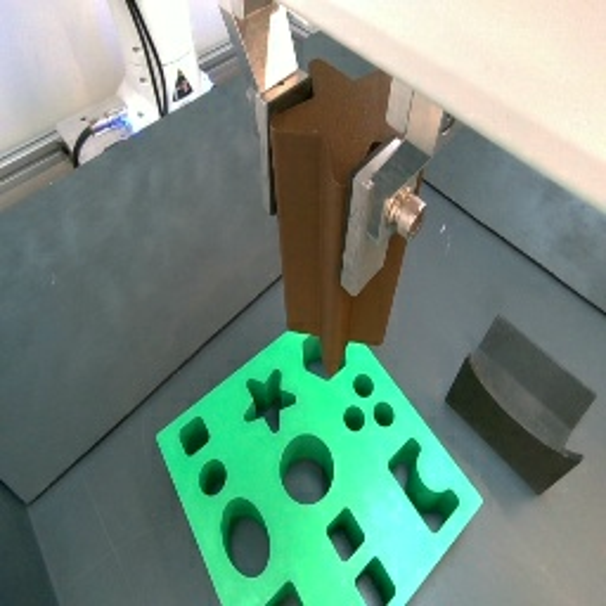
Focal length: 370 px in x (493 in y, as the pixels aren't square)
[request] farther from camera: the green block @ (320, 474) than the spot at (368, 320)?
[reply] yes
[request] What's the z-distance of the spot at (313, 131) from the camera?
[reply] Estimated at 0.132m.
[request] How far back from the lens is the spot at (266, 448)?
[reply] Roughly 0.368m from the viewpoint.
